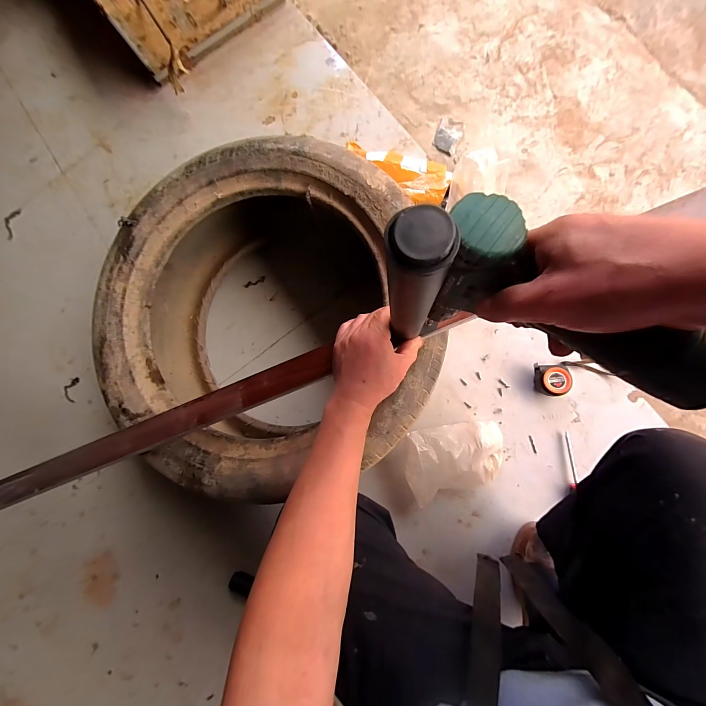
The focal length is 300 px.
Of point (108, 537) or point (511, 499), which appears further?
point (108, 537)

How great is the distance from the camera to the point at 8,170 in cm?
84.3

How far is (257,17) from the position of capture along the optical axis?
0.802 metres

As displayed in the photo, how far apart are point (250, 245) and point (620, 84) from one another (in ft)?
3.515

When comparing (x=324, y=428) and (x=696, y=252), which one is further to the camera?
(x=324, y=428)

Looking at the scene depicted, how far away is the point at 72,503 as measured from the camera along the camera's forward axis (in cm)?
72.9

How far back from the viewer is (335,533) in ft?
0.910

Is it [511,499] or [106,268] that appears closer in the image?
[106,268]

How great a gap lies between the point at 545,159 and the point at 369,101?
475 mm

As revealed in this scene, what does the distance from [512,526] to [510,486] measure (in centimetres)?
7.6

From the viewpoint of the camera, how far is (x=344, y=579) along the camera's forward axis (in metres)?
0.274

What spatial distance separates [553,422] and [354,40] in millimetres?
1154

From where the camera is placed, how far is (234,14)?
77.4cm

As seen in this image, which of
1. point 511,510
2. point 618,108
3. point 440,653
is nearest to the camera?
point 440,653

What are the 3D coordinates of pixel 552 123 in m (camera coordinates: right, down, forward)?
(0.528, -0.608, 0.799)

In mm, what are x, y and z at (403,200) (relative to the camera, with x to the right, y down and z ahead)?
(79, -240, 473)

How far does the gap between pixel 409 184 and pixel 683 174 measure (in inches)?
28.18

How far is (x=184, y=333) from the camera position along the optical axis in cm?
74.1

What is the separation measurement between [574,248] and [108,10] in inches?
43.22

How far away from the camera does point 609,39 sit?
32.93 inches

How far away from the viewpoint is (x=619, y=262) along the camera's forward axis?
153 millimetres

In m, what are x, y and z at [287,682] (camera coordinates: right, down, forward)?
(-0.047, 0.236, 0.217)

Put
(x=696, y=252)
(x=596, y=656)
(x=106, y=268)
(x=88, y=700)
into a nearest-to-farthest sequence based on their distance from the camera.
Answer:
(x=696, y=252) < (x=596, y=656) < (x=106, y=268) < (x=88, y=700)
